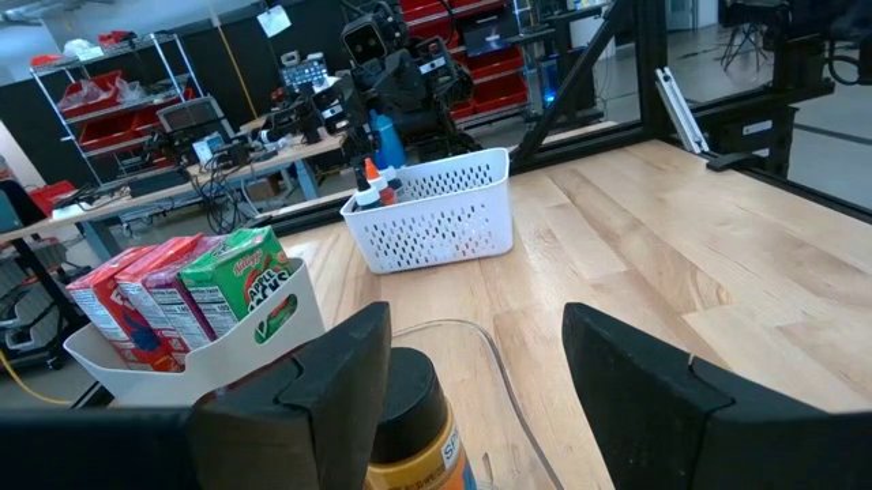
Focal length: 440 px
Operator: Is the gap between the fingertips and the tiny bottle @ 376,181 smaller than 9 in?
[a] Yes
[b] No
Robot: [b] No
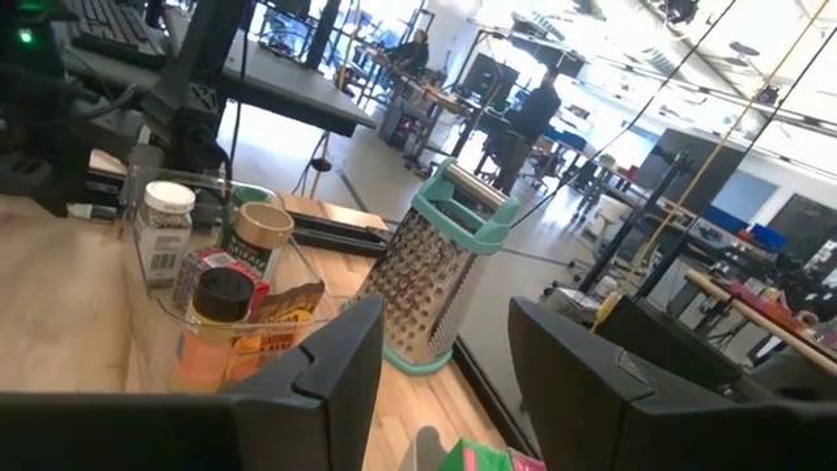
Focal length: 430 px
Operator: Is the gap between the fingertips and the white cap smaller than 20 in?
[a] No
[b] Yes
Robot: [b] Yes
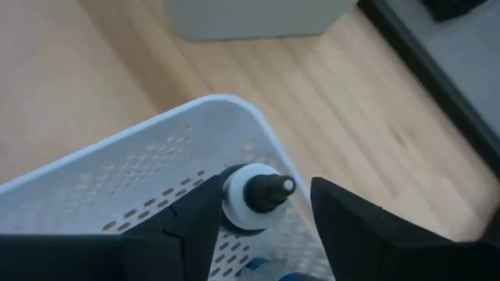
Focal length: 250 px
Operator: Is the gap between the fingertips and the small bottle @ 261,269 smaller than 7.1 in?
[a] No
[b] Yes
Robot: [b] Yes
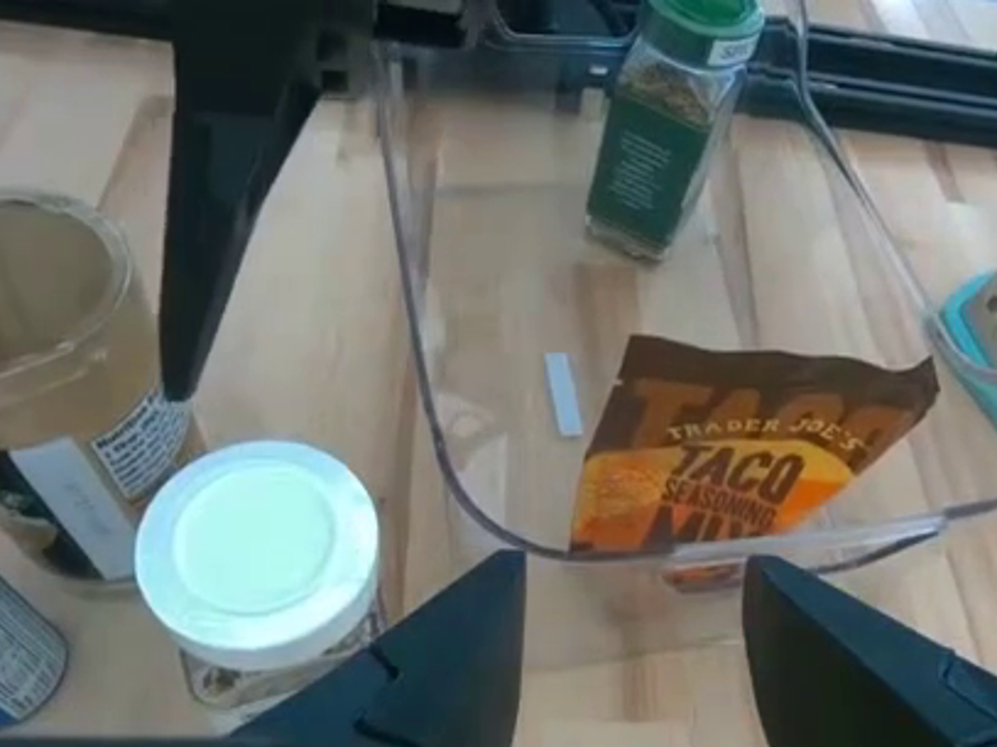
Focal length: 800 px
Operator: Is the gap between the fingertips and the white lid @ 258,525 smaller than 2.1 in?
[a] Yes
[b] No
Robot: [b] No
